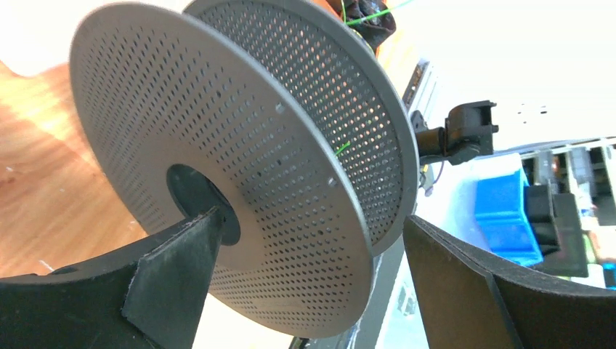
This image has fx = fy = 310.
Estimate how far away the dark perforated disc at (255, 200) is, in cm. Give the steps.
True size: about 17.0 cm
Edge pixels: (81, 25), (363, 308)
Apparent size = sqrt((363 - 81)^2 + (308 - 25)^2) = 400 px
Distance = focal length * true size / apparent size = 310 * 17.0 / 400 = 13.2 cm
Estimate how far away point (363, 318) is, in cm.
41.4
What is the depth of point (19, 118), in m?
0.197
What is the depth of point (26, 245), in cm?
19.0
